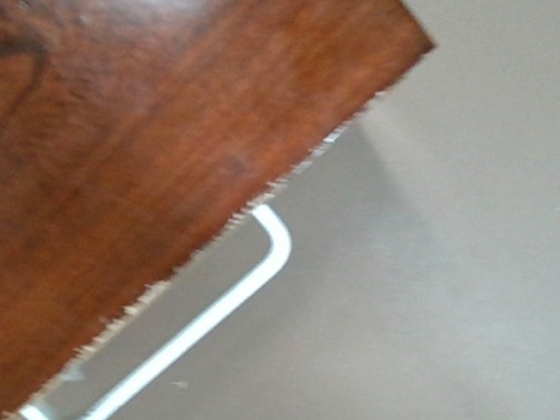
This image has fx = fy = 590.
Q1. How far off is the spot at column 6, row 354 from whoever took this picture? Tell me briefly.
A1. The depth is 23.2 centimeters.

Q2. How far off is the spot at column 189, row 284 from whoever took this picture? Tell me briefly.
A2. The depth is 44.6 centimeters.

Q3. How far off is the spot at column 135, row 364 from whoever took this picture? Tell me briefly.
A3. The depth is 44.8 centimeters.

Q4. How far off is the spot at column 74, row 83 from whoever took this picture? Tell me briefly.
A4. The depth is 22.5 centimeters.

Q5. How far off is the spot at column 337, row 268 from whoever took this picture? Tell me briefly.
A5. The depth is 45.3 centimeters.

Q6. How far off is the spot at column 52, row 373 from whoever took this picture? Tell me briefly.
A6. The depth is 23.4 centimeters.

